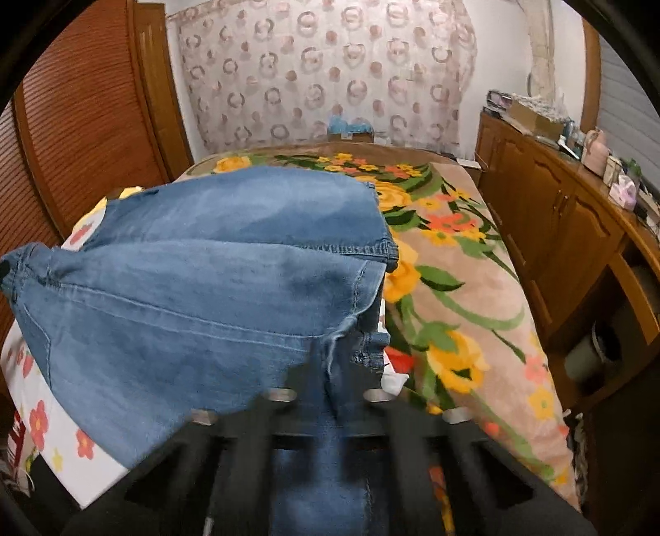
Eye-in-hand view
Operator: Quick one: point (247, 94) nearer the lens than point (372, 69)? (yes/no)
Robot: no
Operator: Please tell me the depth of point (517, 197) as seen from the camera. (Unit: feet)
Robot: 3.7 ft
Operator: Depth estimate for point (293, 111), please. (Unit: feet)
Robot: 5.1 ft
